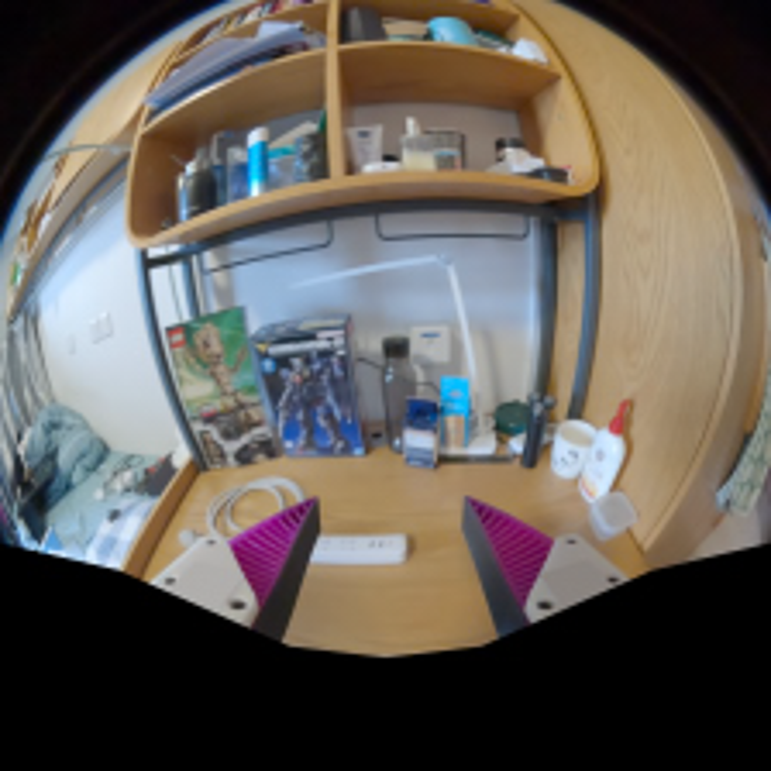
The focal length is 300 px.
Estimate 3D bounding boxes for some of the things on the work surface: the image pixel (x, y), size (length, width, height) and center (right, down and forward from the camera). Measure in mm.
- white power strip: [370, 548], [148, 44, 29], [-43, 261, 423] mm

